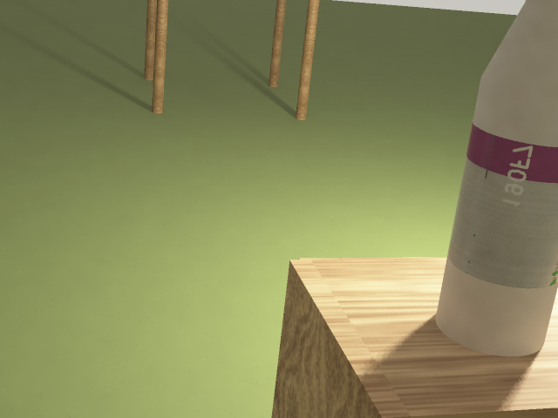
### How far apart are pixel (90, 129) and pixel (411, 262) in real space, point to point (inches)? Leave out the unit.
58.7

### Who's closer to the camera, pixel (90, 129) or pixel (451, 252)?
pixel (451, 252)

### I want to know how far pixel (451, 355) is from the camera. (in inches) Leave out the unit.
16.9

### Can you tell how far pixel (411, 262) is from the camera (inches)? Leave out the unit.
21.2

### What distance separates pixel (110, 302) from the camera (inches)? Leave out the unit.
44.9

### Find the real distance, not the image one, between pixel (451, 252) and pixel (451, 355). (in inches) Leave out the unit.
2.1

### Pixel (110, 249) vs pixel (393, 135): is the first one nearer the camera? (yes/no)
Yes

